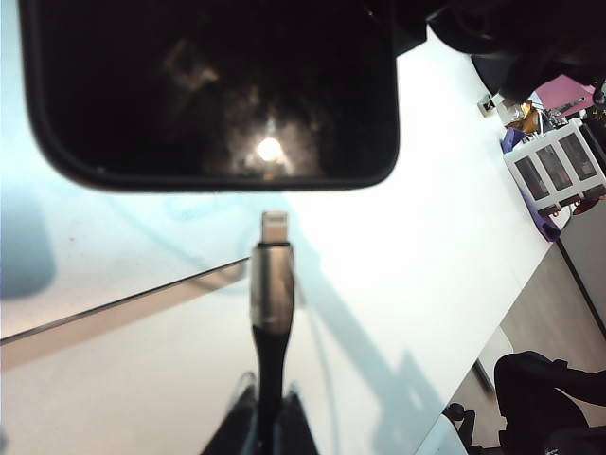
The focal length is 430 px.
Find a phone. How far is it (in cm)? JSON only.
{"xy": [209, 85], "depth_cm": 8.5}
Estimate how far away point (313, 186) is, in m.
0.097
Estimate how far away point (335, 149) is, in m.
0.100
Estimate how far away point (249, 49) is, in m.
0.090
